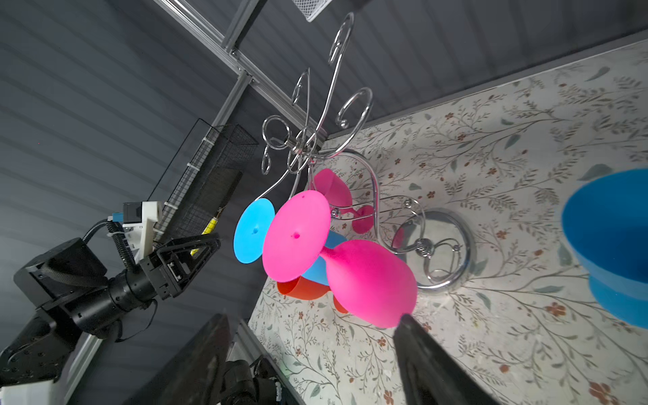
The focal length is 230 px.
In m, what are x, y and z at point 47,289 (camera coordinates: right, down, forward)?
(-0.342, 0.108, 0.290)

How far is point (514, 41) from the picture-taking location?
16.95 inches

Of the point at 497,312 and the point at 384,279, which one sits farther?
the point at 497,312

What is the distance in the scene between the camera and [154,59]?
655 millimetres

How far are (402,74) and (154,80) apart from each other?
0.69 metres

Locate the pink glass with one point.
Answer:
(371,281)

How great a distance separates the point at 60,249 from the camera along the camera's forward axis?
0.30 metres

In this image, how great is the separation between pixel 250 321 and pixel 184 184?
0.47 metres

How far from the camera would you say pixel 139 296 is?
13.20 inches

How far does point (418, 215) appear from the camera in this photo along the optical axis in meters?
0.46

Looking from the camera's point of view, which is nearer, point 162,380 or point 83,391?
point 162,380

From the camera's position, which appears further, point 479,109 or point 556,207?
point 479,109

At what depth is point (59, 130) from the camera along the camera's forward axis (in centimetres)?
54.8

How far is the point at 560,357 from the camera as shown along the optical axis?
0.855 feet

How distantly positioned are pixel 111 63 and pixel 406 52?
0.76m

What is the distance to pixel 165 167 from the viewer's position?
67.4 cm

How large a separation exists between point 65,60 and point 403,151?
86.2cm

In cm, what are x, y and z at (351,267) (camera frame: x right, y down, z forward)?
(3.5, 6.1, 21.6)
